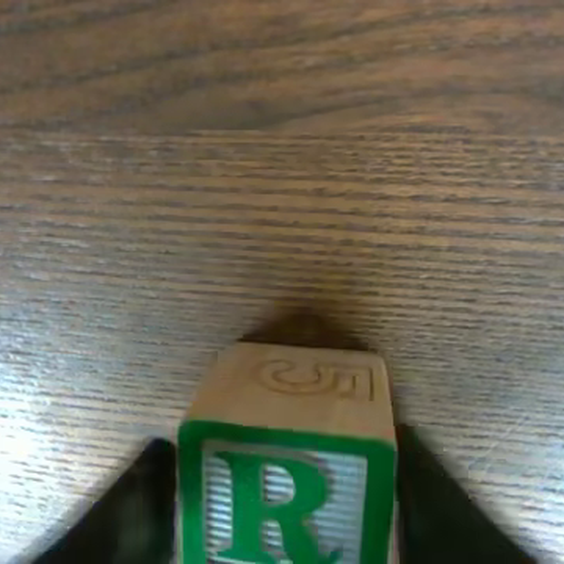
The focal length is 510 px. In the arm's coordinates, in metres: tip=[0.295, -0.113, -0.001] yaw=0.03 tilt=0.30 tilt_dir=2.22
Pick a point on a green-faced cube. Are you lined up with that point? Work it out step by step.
Green-faced cube: pixel (287, 472)
Spot straight below the gripper: (263, 462)
Gap right in the picture ≈ 0.007 m
Gap up in the picture ≈ 0.013 m
Picture right, in the arm's axes = (cos(yaw), sin(yaw)) = (cos(0.03), sin(0.03)) = (1.000, 0.030)
Picture up, in the arm's axes = (-sin(yaw), cos(yaw)) = (-0.030, 1.000)
Move = gap right × picture right + gap up × picture up = 0.007 × (1.000, 0.030) + 0.013 × (-0.030, 1.000) = (0.007, 0.013) m
New position = tip + move = (0.295, -0.113) + (0.007, 0.013) = (0.302, -0.100) m
Length of the move = √(0.007² + 0.013²) = 0.015 m
Lined up (within 0.02 m)? 0.015 < 0.02, so yes
